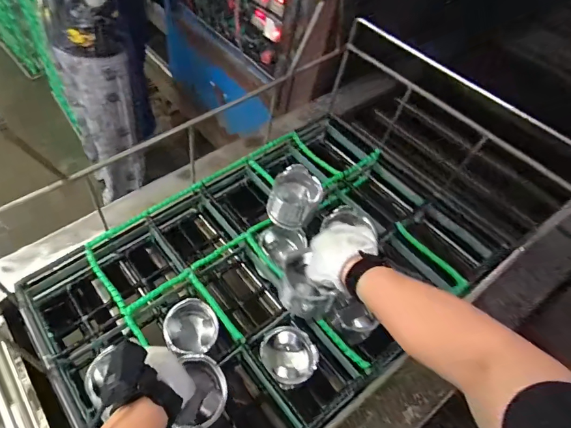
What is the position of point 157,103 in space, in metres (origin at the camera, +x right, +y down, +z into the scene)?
(-0.696, -0.592, 2.017)

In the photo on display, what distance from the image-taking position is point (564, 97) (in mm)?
612

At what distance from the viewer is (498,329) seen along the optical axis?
0.438 metres

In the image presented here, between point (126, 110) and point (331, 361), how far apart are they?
983mm

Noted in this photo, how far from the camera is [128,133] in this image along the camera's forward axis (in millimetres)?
1270

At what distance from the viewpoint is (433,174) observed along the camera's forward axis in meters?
1.224

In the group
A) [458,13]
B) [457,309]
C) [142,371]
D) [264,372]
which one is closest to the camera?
[142,371]

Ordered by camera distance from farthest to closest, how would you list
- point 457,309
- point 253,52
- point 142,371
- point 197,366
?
1. point 253,52
2. point 197,366
3. point 457,309
4. point 142,371

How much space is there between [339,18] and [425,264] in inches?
23.49

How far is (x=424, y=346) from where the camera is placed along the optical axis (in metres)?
0.468

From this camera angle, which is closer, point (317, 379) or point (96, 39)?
point (317, 379)

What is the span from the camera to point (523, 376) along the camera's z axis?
1.300 ft

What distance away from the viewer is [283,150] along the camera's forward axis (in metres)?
0.998

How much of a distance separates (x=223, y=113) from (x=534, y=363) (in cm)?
127.5

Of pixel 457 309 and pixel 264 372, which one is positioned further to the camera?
pixel 264 372

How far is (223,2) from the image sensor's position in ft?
4.002

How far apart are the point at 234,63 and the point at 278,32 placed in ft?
0.905

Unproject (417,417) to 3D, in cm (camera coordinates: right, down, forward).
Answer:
(20.6, 33.4, 68.8)

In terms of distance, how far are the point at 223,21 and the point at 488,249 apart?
1.005 m

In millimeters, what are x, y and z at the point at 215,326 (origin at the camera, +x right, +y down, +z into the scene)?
(-123, 191, 654)

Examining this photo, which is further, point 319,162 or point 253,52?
point 253,52

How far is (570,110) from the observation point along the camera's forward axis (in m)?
0.617

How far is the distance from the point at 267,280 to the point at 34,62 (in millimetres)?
2201
